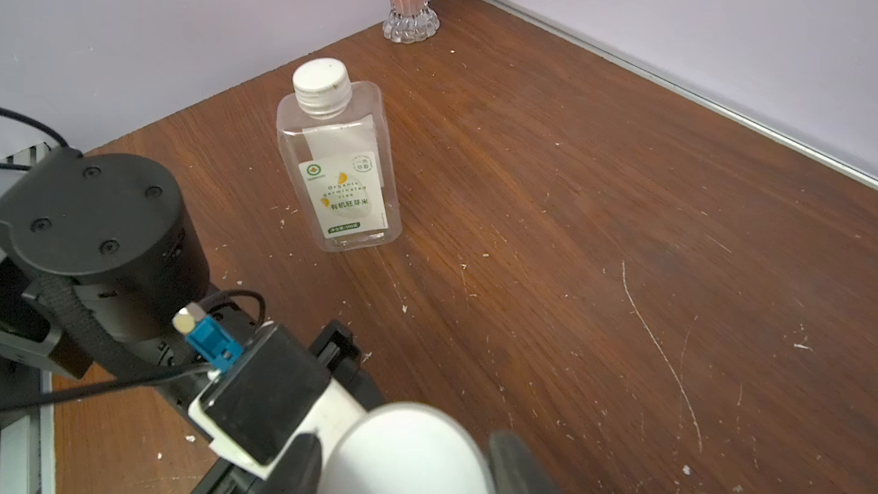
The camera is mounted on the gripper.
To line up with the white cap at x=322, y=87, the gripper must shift left.
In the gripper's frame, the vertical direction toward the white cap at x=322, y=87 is up.
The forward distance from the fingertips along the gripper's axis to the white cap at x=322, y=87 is 8.8 in.
